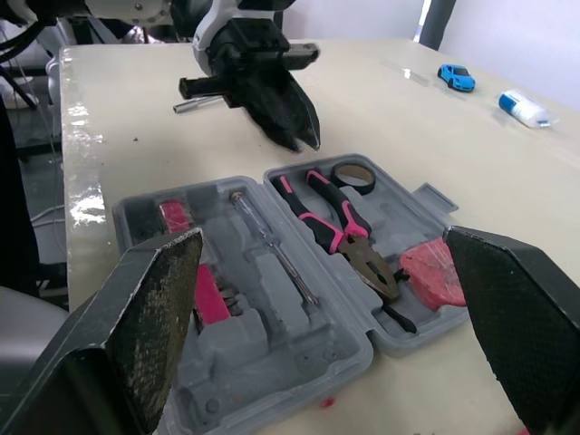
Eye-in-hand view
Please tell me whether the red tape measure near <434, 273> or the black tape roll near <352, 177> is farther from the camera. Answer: the black tape roll
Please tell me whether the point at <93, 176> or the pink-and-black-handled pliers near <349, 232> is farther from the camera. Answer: the point at <93, 176>
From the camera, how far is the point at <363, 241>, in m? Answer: approx. 0.273m
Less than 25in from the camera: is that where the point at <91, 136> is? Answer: yes
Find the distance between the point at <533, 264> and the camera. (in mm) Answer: approx. 70mm
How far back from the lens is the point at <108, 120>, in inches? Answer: approx. 16.7in
